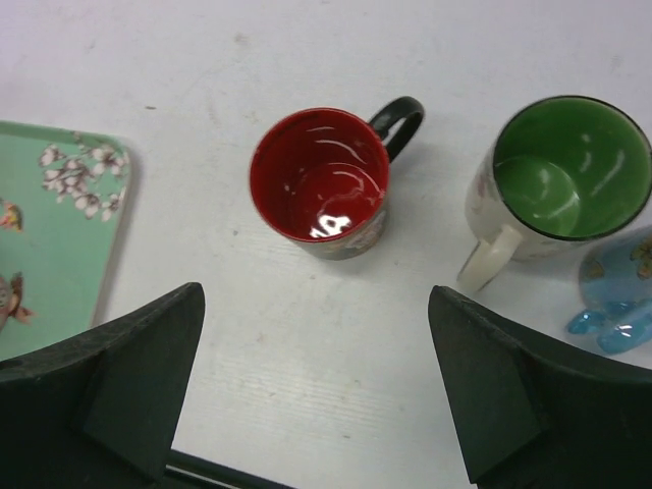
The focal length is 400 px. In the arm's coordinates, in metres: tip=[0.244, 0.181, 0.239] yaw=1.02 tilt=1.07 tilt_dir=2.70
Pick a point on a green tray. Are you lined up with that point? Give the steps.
Green tray: pixel (64, 178)
Going straight down, the gripper lands at: (368, 309)
Offset right in the image ≈ -0.342 m
Offset up in the image ≈ 0.148 m
Image right, in the arm's axes = (cos(yaw), sin(yaw)) = (cos(1.02), sin(1.02)) = (0.523, 0.852)
Image up, in the arm's axes = (-sin(yaw), cos(yaw)) = (-0.852, 0.523)
Move = offset right × image right + offset up × image up = -0.342 × (0.523, 0.852) + 0.148 × (-0.852, 0.523) = (-0.305, -0.214) m
Target = tip + move = (0.244, 0.181) + (-0.305, -0.214) = (-0.061, -0.033) m
Distance to move = √((-0.305)² + (-0.214)²) = 0.373 m
Lined up (within 0.02 m)? 0.373 ≥ 0.02, so no
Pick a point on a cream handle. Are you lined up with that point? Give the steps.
Cream handle: pixel (487, 259)
Going straight down, the gripper lands at: (368, 309)
Offset right in the image ≈ 0.091 m
Offset up in the image ≈ 0.032 m
Image right, in the arm's axes = (cos(yaw), sin(yaw)) = (cos(1.02), sin(1.02)) = (0.523, 0.852)
Image up, in the arm's axes = (-sin(yaw), cos(yaw)) = (-0.852, 0.523)
Move = offset right × image right + offset up × image up = 0.091 × (0.523, 0.852) + 0.032 × (-0.852, 0.523) = (0.020, 0.094) m
Target = tip + move = (0.244, 0.181) + (0.020, 0.094) = (0.264, 0.275) m
Distance to move = √(0.020² + 0.094²) = 0.096 m
Lined up (within 0.02 m)? 0.096 ≥ 0.02, so no
